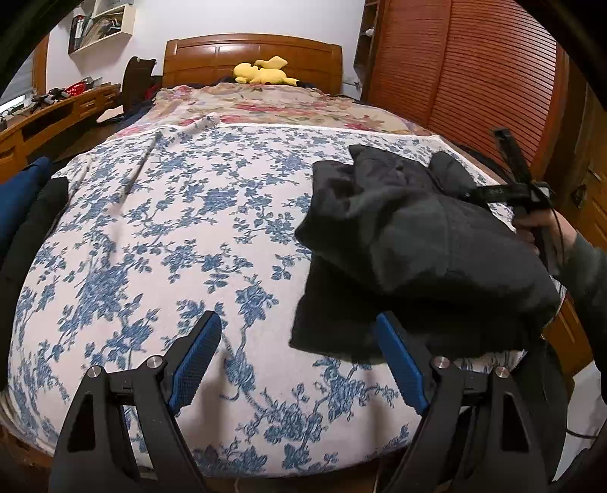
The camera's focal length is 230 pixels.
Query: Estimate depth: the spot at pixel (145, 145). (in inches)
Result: About 16.4 in.
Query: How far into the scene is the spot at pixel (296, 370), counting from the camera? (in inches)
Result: About 5.1 in.
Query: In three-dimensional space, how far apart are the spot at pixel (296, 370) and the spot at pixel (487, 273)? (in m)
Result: About 0.134 m.
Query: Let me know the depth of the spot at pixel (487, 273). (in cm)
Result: About 11.3 cm.
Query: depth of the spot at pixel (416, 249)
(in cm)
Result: About 12.1 cm.
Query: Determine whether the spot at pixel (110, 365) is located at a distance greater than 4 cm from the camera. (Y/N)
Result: Y.
